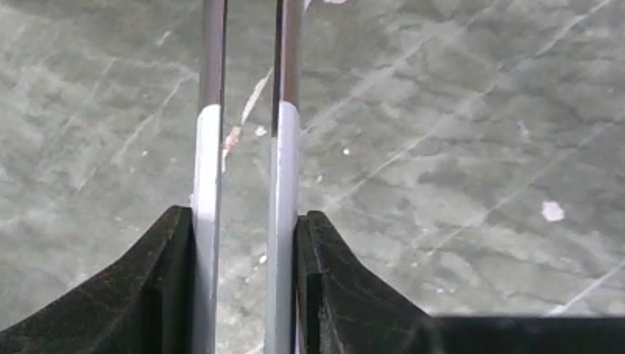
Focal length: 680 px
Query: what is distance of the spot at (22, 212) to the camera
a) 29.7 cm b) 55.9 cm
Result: a)
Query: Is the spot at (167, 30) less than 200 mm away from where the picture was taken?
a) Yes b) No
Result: b)
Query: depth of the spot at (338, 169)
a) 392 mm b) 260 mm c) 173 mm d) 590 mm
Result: b)
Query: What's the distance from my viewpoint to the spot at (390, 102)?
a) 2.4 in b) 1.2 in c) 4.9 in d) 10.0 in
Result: d)
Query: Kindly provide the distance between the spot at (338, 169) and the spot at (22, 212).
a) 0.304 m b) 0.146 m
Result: b)
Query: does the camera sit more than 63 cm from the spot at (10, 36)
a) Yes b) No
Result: b)
